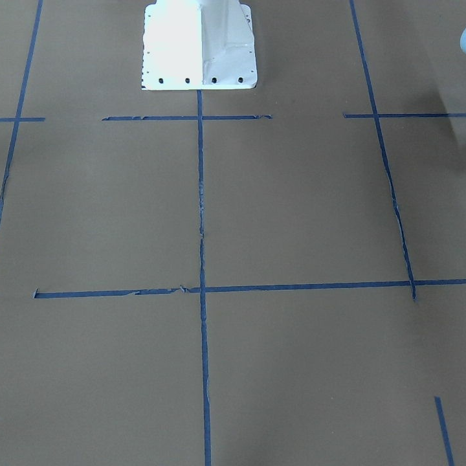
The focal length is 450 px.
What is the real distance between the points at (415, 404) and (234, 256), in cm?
40.5
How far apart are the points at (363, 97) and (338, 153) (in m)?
0.177
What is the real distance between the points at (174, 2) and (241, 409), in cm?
79.8
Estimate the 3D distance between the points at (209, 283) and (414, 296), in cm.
38.7
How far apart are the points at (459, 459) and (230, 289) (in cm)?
47.3
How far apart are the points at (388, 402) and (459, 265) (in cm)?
31.1
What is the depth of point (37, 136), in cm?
96.0
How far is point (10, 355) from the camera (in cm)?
77.5
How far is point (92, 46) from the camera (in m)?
1.072
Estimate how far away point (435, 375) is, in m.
0.788
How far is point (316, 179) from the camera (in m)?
0.946
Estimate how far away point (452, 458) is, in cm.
73.5
